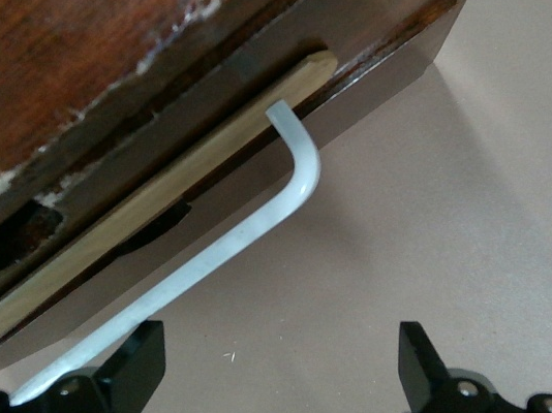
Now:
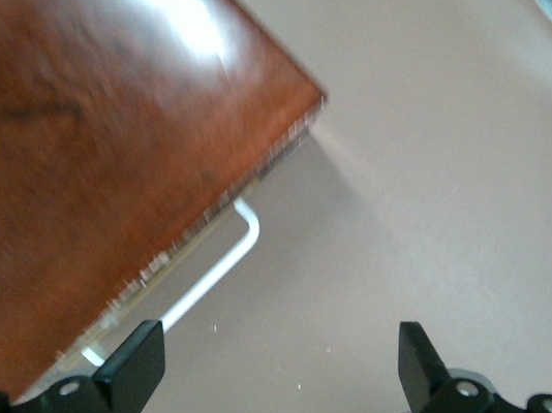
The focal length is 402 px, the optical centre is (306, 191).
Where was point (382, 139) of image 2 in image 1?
out of view
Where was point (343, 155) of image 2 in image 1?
[487, 108]
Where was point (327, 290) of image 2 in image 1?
hidden
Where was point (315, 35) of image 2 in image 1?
out of view
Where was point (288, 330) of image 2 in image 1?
[348, 386]
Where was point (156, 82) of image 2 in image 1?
out of view
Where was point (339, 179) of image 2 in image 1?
[473, 148]
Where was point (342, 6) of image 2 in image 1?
out of view
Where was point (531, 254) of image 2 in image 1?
out of view
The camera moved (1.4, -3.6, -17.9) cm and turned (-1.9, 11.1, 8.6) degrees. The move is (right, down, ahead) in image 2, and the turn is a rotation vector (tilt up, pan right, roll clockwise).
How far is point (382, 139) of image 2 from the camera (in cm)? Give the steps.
Same point in image 1: out of view, so can't triangulate
Depth by eye ≈ 46.1 cm
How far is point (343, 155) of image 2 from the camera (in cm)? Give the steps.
Same point in image 1: (487, 108)
Lens distortion: small
Without the rotation = (487, 108) rotated by (1.9, -11.1, -8.6) degrees = (387, 80)
Shift in y = 80 - 155 = -75 px
Pixels from centre = 80 - 191 = -111 px
Depth = (focal length * move down - pixels from centre * move ahead) / shift = (402 * (-3.6) - (-111) * (-17.9)) / (-75) = (-1447.2 - 1986.9) / (-75) = -3434.1 / (-75) = 45.8 cm
